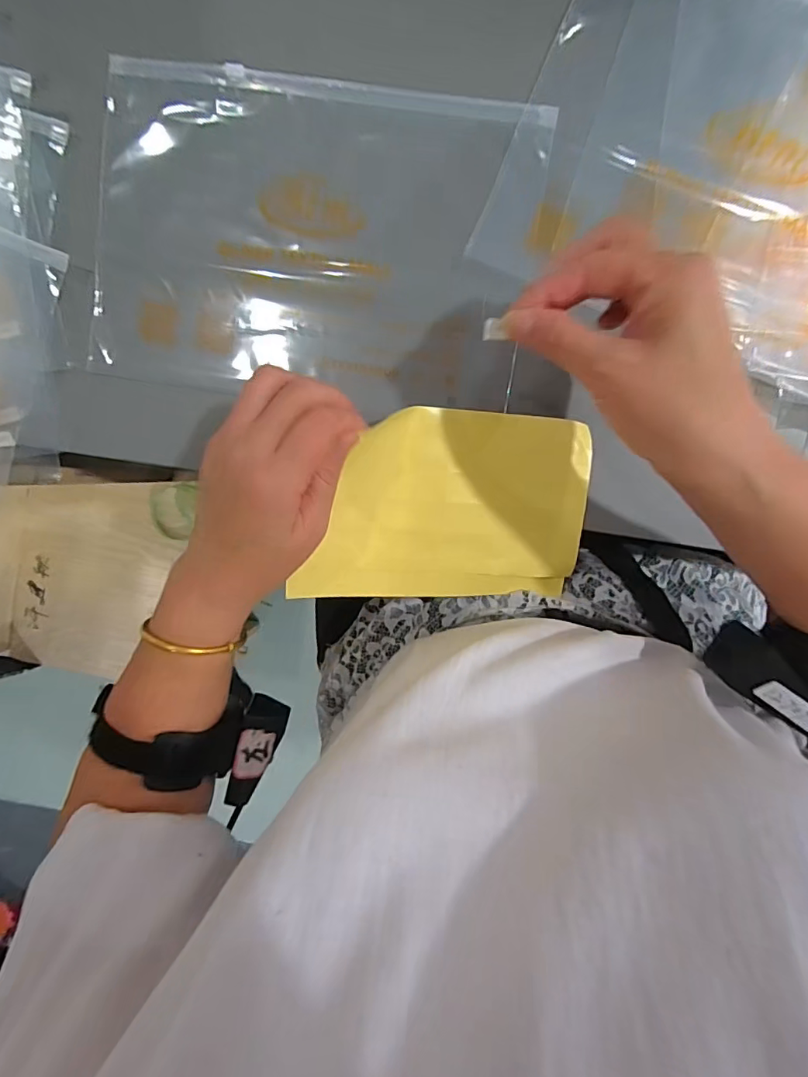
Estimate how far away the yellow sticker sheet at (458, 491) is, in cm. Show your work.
Endpoints: (287, 596), (586, 427)
Physical span ≈ 23.2 cm
Span in the image = √((586 − 287)² + (596 − 427)²) = 343 px
Focal length ≈ 490 px
Depth = focal length × physical span / span in the image = 490 × 23.2 / 343 = 33.1 cm
